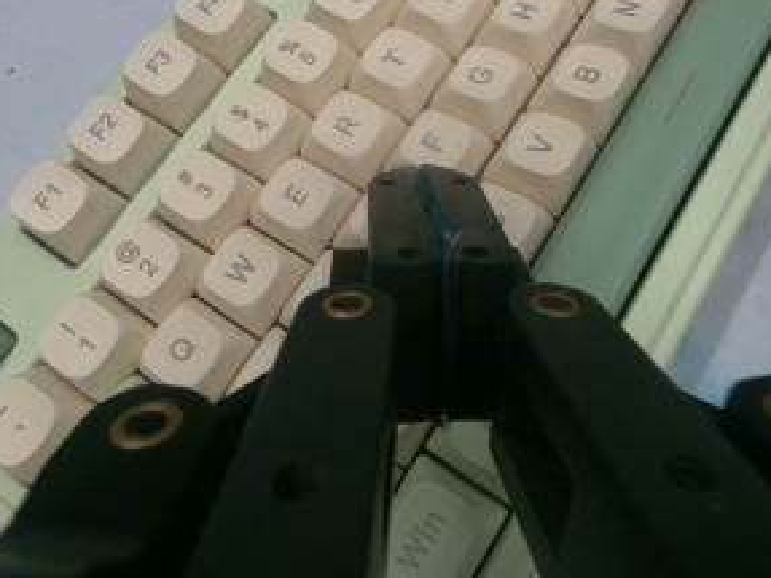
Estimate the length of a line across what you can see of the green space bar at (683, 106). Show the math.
Physical span: about 1.7 cm
Edges: (643, 84), (721, 127)
Span in pixels = sqrt((721 - 643)^2 + (127 - 84)^2) = 89 px
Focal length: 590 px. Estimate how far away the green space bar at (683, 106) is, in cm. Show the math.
Distance from the camera = focal length * physical span / span in pixels = 590 * 1.7 / 89 = 11.3 cm
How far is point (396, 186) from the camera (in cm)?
10.3
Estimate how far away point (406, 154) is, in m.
0.119
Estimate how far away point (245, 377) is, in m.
0.109
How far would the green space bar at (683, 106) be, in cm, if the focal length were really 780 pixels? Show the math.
Distance from the camera = focal length * physical span / span in pixels = 780 * 1.7 / 89 = 14.9 cm
